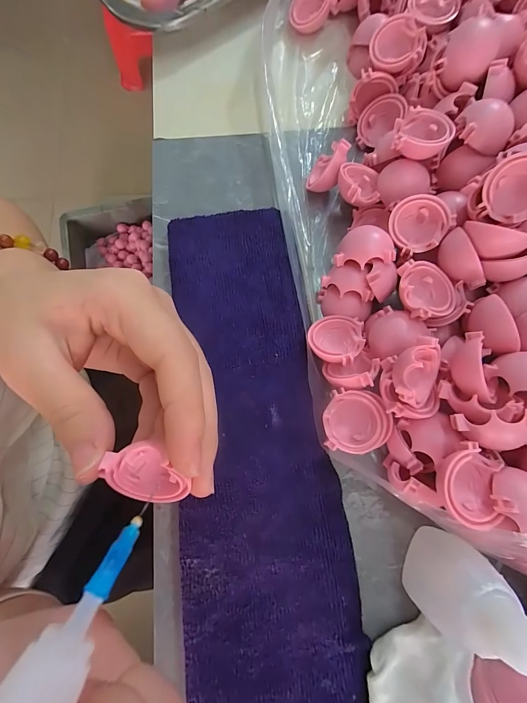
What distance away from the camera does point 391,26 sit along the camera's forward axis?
0.184 m

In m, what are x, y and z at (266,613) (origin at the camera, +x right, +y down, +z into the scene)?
(0.001, 0.125, 0.151)

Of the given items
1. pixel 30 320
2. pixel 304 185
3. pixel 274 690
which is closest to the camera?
pixel 30 320

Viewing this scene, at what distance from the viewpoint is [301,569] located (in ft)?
0.506

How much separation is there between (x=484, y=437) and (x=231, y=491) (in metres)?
0.117

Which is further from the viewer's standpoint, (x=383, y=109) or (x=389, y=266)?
(x=383, y=109)

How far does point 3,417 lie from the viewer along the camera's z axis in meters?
0.208

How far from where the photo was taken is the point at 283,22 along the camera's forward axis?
22.5cm

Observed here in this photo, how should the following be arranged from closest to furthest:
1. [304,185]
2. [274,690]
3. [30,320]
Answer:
[30,320] → [274,690] → [304,185]

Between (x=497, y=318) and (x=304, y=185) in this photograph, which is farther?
(x=304, y=185)

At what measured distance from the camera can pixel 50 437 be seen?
0.873 ft

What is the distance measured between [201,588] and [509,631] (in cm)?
12.3

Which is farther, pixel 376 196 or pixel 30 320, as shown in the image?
pixel 376 196

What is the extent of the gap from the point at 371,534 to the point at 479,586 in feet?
0.176

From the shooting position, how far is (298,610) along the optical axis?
0.151 meters

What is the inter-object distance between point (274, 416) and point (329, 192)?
0.145 meters

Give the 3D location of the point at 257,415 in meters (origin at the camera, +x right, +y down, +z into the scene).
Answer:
(-0.003, 0.034, 0.170)

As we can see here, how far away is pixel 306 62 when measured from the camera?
0.223 meters

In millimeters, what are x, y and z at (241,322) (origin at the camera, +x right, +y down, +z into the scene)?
(-13, -17, 183)

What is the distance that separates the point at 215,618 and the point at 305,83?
32.8 cm

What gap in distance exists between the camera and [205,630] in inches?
5.85

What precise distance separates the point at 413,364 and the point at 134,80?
145.0 cm

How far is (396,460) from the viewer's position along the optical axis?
0.155m
